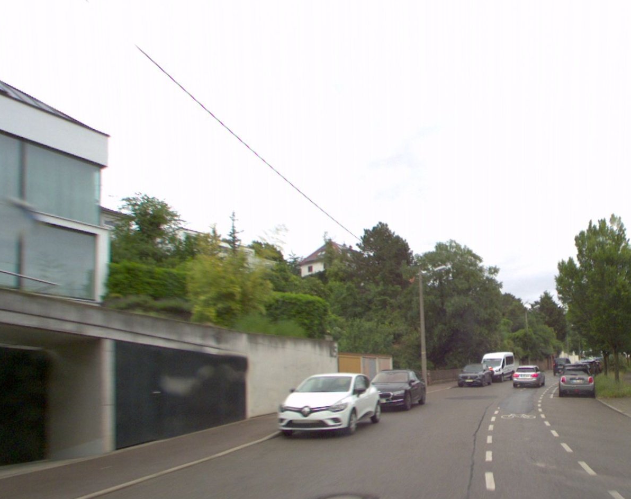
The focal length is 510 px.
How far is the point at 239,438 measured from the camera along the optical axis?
12263mm

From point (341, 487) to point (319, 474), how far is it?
3.81 feet

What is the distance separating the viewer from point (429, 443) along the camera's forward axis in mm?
10020

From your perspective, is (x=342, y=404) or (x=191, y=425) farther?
(x=191, y=425)

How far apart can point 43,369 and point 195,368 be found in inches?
121

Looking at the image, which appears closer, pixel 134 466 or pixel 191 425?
pixel 134 466

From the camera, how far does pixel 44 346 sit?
12.3 metres

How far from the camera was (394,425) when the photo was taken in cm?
1387

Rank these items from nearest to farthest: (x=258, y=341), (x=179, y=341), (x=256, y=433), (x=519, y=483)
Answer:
(x=519, y=483)
(x=256, y=433)
(x=179, y=341)
(x=258, y=341)

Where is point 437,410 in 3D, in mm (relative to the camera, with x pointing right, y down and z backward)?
(4364, 5737, -18061)

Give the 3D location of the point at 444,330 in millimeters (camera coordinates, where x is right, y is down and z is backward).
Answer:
(11370, 6865, -44938)

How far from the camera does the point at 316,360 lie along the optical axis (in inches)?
852

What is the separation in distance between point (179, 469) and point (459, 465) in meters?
4.73

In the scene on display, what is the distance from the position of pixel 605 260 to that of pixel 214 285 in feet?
55.5

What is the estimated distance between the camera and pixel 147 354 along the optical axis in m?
12.8

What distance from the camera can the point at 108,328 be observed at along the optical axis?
1178 centimetres

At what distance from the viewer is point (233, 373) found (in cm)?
1603

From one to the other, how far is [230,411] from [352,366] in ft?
50.0

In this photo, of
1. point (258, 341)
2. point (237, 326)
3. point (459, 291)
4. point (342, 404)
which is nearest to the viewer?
point (342, 404)

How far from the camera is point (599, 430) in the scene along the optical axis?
10644 mm

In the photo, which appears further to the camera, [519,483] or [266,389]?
[266,389]

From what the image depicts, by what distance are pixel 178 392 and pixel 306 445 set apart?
3992mm

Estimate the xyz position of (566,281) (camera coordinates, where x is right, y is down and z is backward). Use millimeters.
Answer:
(12275, 1182, -23662)
